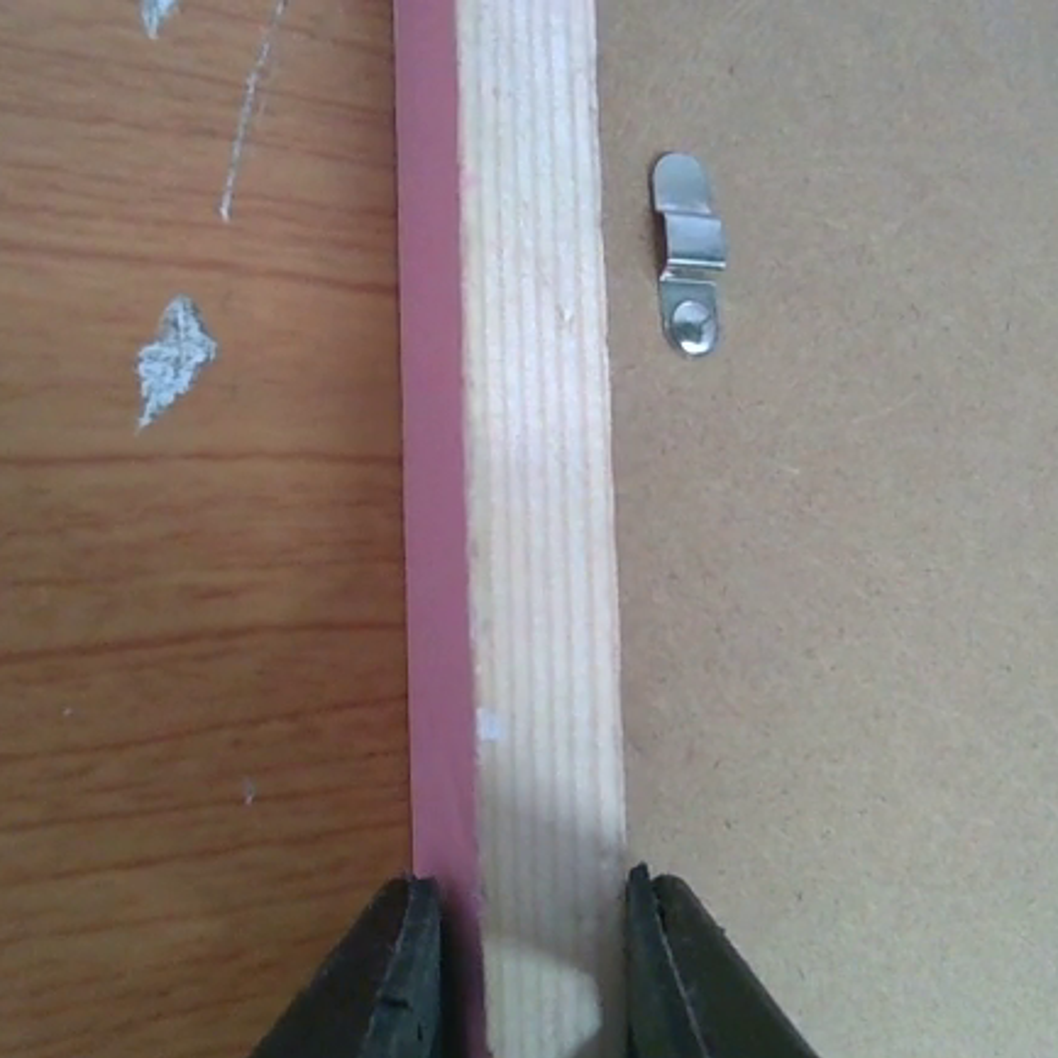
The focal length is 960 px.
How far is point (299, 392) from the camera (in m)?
0.100
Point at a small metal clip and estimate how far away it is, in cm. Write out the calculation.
Pixel: (680, 184)
Edges: (684, 156), (699, 356)
Apparent size = √((699 - 684)² + (356 - 156)²) = 201 px
Actual size ≈ 2.6 cm
Depth = focal length × actual size / apparent size = 960 × 2.6 / 201 = 12.4 cm
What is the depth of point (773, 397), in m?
0.124
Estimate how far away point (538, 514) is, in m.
0.088
